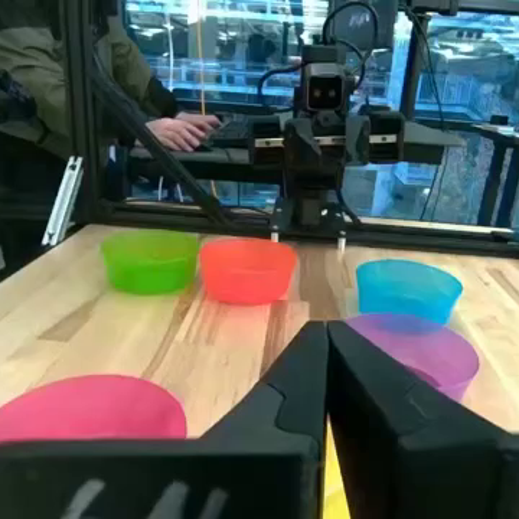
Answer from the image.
Identify which of the green bowl at (166, 265) and the pink bowl at (95, 405) is closer to the gripper's fingertips.
The pink bowl.
In this photo, is the gripper on the left or the right side of the purple bowl at (415, 340)?
Left.
